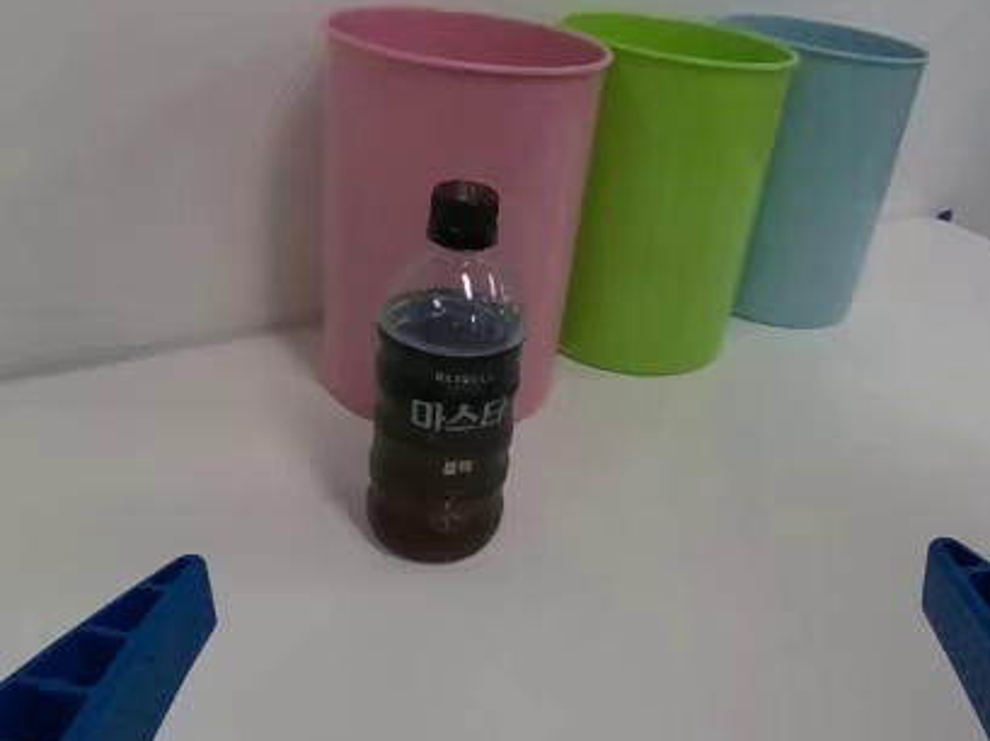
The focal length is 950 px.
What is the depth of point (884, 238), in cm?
101.0
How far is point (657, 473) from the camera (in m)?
0.559
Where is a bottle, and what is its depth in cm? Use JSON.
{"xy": [446, 376], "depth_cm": 41.8}
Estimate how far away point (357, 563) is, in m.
0.458
